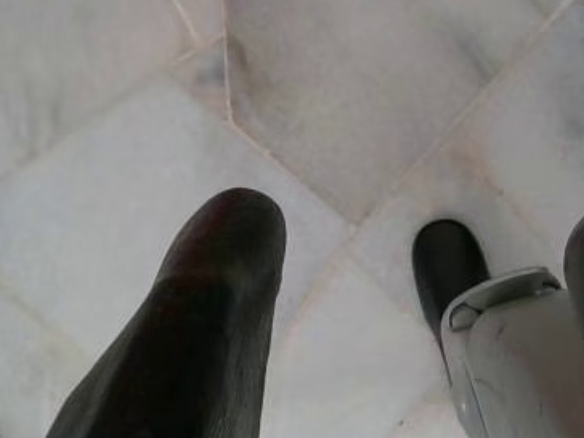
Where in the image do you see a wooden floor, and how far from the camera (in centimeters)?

I don't see a wooden floor.

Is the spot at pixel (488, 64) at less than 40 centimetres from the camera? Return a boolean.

False

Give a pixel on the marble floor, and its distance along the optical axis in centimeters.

(376, 34), 66 centimetres

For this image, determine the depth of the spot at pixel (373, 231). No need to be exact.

66 centimetres.

